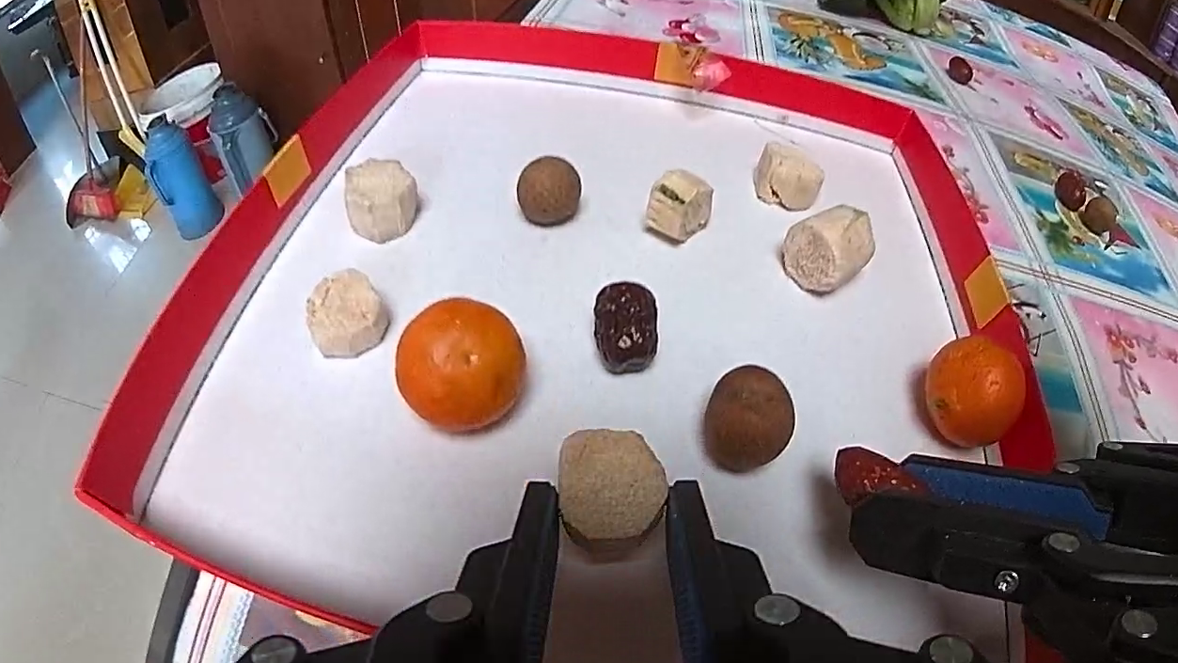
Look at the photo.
Input: distance from camera to the orange seen at (460, 361)? Give it in meters.
Output: 0.130 m.
Input: Not the length, the width: how wide is the brown fruit seen at (752, 417)? Give it in meters.
Output: 0.024 m.
Input: How wide does the hand have to open to take the orange seen at (460, 361)? Give it in meters.
Output: 0.032 m.
